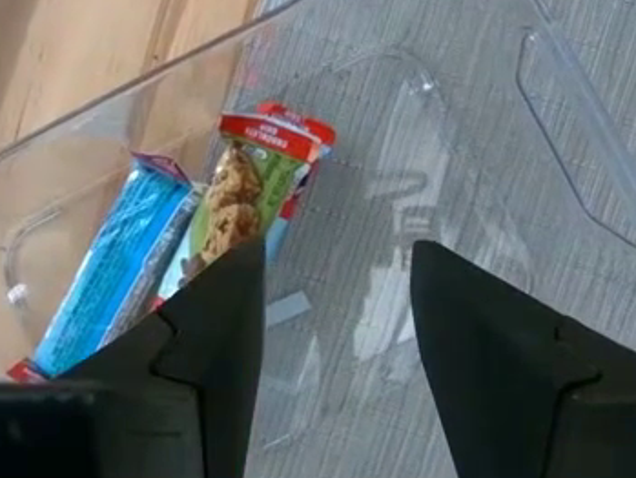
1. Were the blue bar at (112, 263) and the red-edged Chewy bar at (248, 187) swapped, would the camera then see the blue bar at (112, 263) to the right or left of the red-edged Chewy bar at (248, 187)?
right
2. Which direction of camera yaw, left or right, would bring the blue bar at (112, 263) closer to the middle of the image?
left
